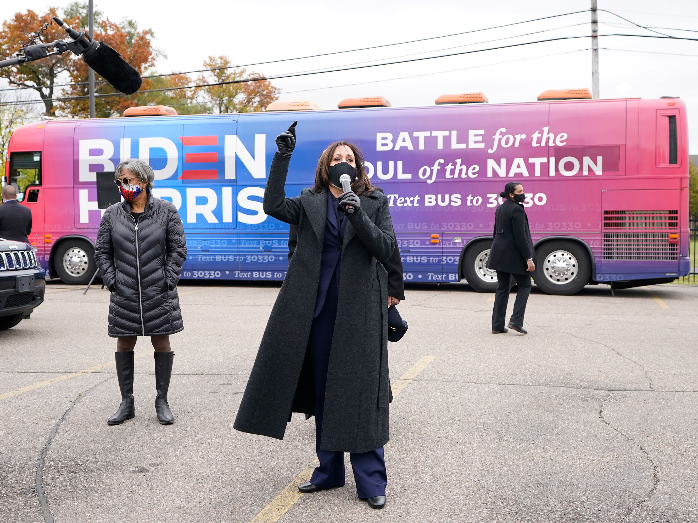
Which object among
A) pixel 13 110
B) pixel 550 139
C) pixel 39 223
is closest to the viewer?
pixel 550 139

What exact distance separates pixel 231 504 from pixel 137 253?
6.93 ft

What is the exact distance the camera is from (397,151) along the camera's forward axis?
14.2 m

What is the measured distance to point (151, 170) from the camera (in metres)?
5.21

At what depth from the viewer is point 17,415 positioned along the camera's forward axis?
518 centimetres

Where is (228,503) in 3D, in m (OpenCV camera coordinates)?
(-0.58, 1.16, 3.56)

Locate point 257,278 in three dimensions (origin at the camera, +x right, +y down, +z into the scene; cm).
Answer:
(-185, 34, 1493)

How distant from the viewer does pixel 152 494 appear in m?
3.68

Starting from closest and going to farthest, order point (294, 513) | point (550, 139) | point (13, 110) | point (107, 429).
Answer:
point (294, 513) < point (107, 429) < point (550, 139) < point (13, 110)

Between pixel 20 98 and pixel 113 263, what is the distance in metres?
36.9

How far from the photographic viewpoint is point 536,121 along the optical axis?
44.1 feet

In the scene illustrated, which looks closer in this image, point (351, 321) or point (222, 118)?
point (351, 321)

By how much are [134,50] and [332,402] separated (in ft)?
131

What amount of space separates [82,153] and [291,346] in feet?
44.5

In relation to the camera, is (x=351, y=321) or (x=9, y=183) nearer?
(x=351, y=321)

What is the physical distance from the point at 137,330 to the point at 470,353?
12.4ft

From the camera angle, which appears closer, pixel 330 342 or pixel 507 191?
pixel 330 342

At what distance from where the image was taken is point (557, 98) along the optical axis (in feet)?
44.6

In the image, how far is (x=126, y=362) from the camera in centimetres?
516

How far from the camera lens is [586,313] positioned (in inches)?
428

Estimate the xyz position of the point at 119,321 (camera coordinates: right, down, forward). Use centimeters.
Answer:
(-156, 41, 502)

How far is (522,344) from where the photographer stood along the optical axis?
8152mm

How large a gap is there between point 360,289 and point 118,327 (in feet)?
7.34
